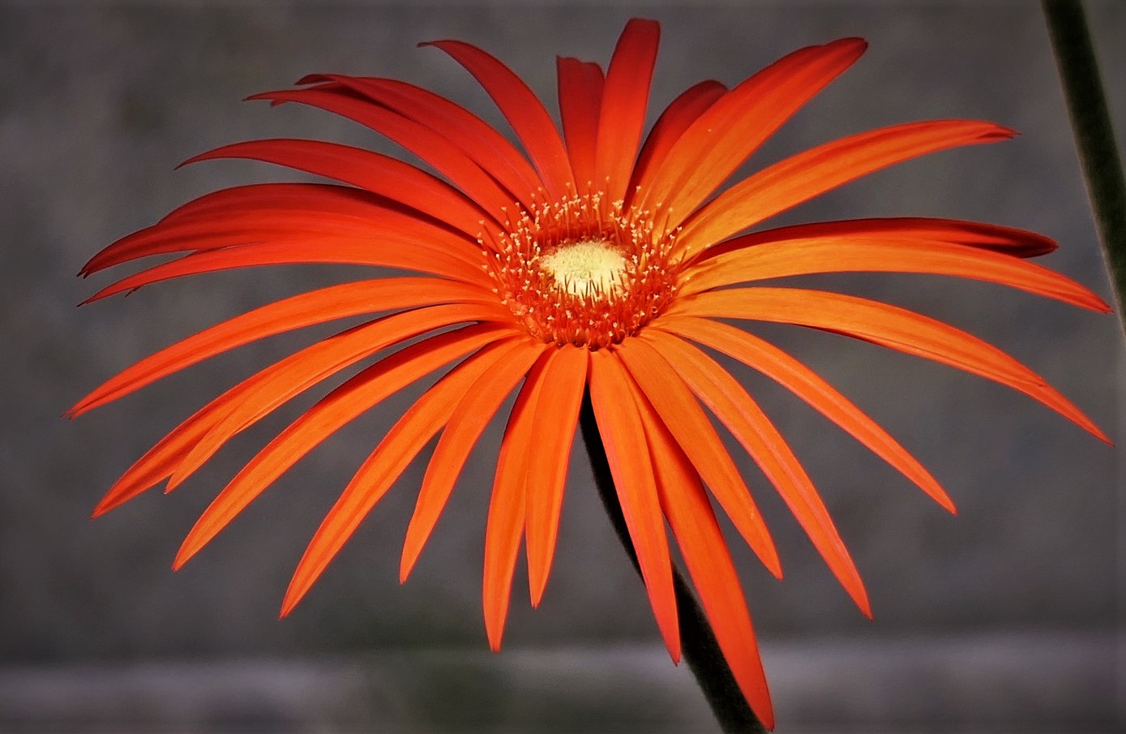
> Work out how much farther the flower center disc at [585, 268] lies from the camera than the narrow pointed petal at [884, 334] does.
~30 mm.
> Find how much deeper the flower disc florets at [584, 269] is than pixel [622, 379] in this image.
~25 mm.
> how far is the flower center disc at [585, 268] from the narrow pointed petal at [884, 334] in real life
~40 mm.
> Along the viewing direction, how far away is pixel [709, 545]?
~124 mm.
> please estimate depth for pixel [688, 189]
~156 mm.
